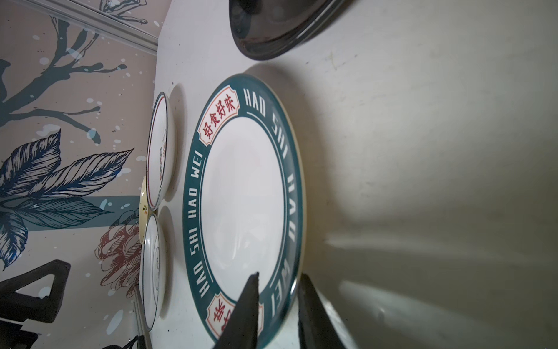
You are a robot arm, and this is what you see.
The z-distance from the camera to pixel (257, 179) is 13.6 centimetres.
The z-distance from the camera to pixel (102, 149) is 58.0 centimetres.
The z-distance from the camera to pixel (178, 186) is 31.4 centimetres.
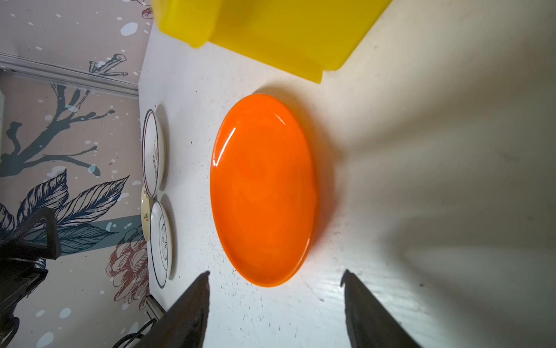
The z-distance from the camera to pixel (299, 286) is 15.0 centimetres.
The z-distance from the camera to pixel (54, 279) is 56.7 centimetres.
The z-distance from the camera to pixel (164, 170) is 43.1 centimetres.
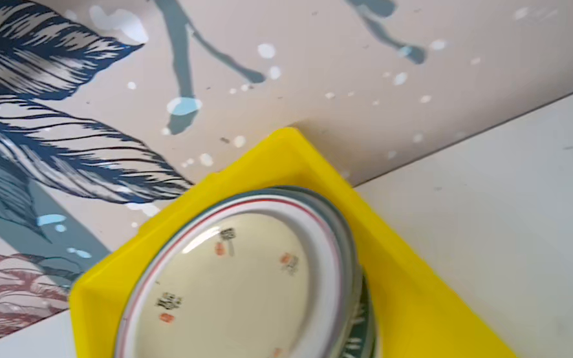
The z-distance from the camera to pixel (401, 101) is 42.7 centimetres.
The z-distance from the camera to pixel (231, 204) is 37.3 centimetres.
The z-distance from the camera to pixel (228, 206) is 37.3 centimetres.
